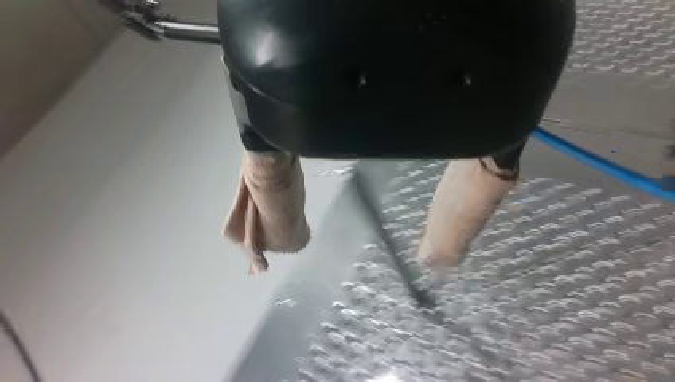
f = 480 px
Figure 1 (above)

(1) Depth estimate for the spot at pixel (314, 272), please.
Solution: ~41 centimeters
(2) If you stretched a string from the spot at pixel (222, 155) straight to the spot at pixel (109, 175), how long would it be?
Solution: ~16 centimeters
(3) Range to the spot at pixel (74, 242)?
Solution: ~54 centimeters
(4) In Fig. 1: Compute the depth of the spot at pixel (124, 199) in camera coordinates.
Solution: ~56 centimeters
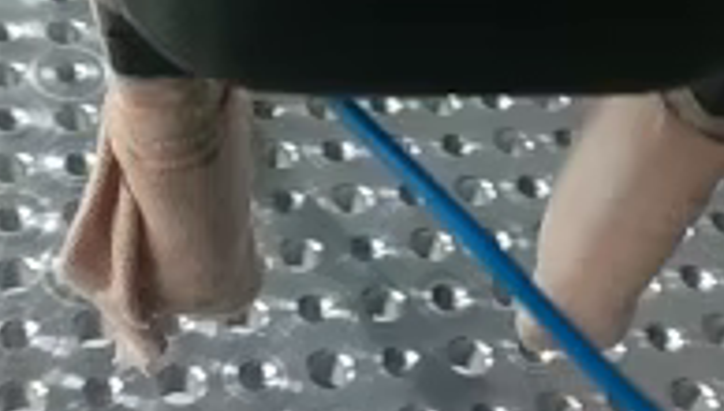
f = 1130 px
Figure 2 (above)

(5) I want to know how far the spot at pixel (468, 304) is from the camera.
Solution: ~23 centimeters
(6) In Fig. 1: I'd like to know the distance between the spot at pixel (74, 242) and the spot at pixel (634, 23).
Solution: ~62 centimeters
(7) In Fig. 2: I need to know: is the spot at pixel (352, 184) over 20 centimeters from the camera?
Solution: Yes
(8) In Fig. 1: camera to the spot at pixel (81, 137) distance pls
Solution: ~67 centimeters
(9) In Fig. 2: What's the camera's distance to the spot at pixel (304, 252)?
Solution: ~24 centimeters
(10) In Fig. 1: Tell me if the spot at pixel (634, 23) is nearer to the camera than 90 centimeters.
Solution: Yes
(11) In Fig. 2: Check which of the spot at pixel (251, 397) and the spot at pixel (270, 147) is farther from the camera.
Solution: The spot at pixel (270, 147)
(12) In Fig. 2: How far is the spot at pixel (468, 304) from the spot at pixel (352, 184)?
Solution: ~4 centimeters
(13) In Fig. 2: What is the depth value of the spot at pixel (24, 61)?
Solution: ~26 centimeters
